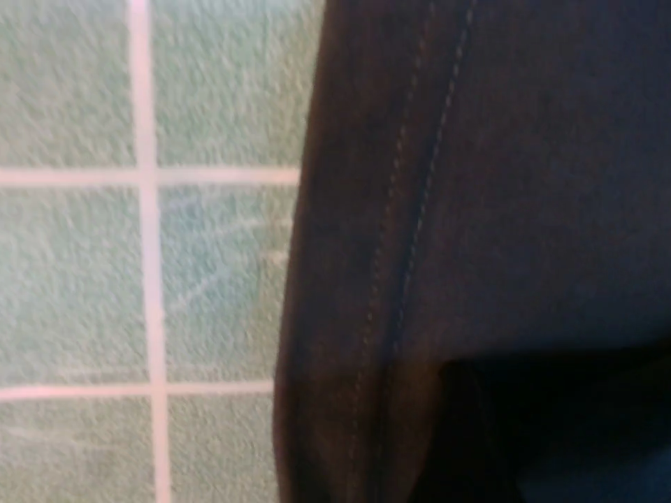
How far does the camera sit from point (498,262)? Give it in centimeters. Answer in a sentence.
The range from the camera to point (498,262) is 10.9 centimeters.

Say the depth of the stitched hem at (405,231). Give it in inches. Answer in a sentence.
The camera sees the stitched hem at (405,231) at a depth of 4.1 inches.

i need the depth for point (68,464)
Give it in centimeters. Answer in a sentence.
Point (68,464) has a depth from the camera of 11.4 centimeters.

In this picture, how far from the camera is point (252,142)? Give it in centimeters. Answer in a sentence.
Point (252,142) appears at a camera distance of 9.5 centimeters.

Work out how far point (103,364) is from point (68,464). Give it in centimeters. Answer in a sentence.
The segment joining point (103,364) and point (68,464) has a length of 2.2 centimeters.

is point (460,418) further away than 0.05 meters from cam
yes

